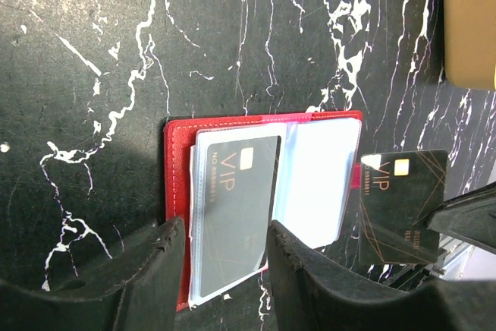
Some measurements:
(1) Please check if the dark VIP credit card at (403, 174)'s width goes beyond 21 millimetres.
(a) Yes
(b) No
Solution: (a)
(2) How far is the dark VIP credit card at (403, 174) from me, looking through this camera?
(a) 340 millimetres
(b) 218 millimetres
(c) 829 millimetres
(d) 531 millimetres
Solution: (b)
